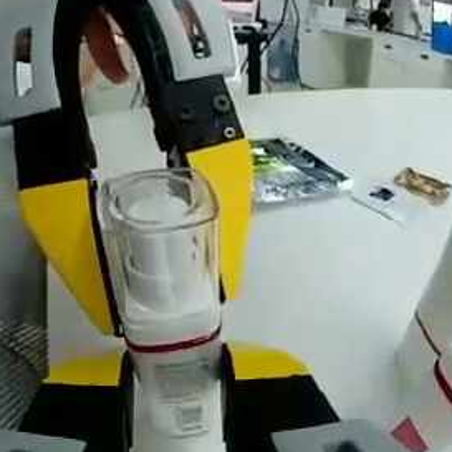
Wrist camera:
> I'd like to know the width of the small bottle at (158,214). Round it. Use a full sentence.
The physical width of the small bottle at (158,214) comes out to 0.03 meters.
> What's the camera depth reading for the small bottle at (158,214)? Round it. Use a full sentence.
The distance between the lens and the small bottle at (158,214) is 0.08 meters.
